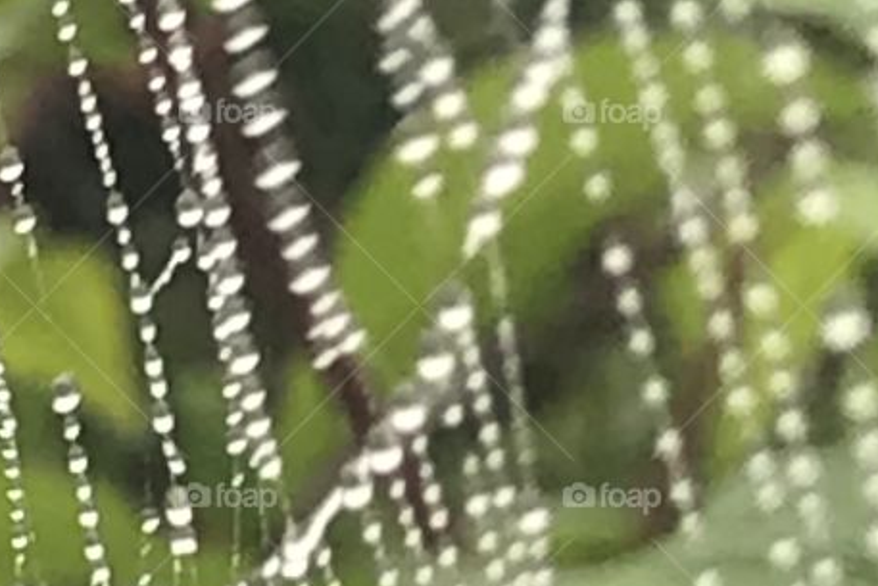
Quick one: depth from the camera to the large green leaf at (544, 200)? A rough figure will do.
19 cm.
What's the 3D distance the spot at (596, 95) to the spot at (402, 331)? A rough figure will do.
2 cm.
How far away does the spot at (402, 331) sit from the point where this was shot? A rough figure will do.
19 cm.
